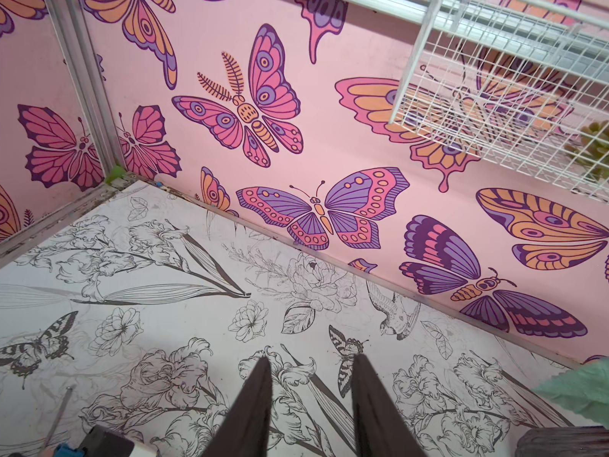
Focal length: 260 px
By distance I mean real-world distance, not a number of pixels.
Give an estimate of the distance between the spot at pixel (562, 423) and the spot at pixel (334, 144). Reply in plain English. It comes to 55.3 centimetres.
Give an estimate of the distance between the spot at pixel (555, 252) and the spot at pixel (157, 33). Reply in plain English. It comes to 70.8 centimetres.
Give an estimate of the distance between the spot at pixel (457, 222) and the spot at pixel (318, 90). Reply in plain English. It comes to 30.0 centimetres.
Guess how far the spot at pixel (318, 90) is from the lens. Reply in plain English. Close to 37.6 centimetres.
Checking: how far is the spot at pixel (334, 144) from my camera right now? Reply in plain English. Looks like 41.6 centimetres.
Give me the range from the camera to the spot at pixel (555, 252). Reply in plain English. It's 39.9 centimetres away.
